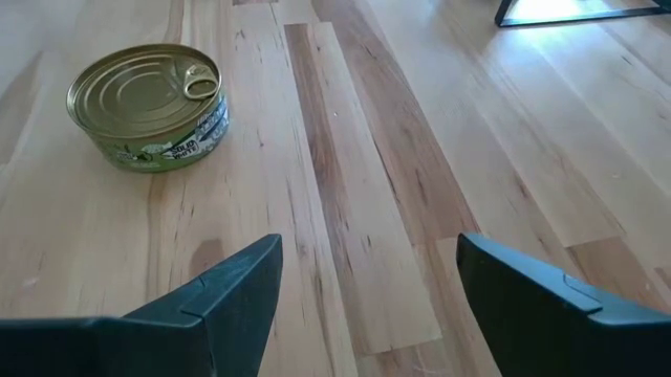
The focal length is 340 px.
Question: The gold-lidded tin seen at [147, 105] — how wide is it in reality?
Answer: approximately 7.9 centimeters

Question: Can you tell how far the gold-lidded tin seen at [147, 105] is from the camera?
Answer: approximately 19.6 centimeters

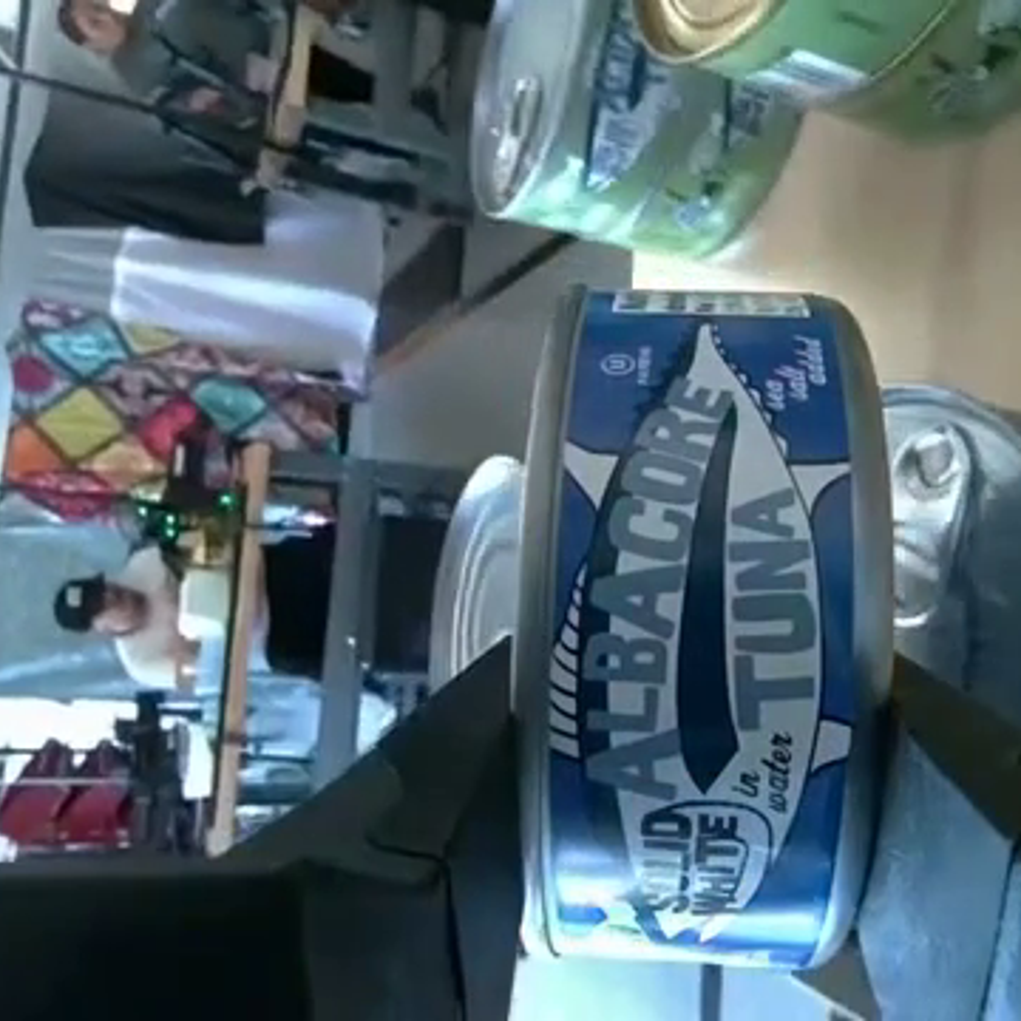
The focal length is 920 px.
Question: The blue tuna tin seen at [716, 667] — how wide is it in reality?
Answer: approximately 3.3 centimeters

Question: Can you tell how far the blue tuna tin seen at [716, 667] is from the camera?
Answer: approximately 8.0 centimeters

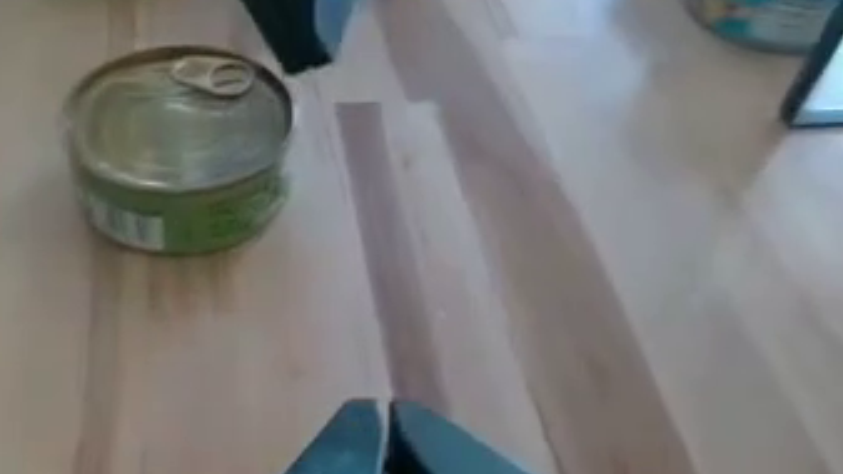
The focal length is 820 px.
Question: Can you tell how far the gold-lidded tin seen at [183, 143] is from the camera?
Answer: approximately 28.7 centimeters

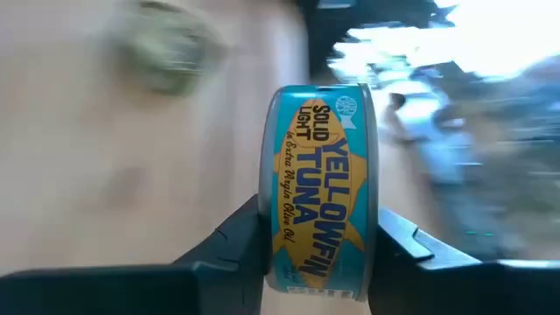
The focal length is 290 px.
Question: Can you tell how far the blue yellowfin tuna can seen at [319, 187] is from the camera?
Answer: approximately 7.7 centimeters

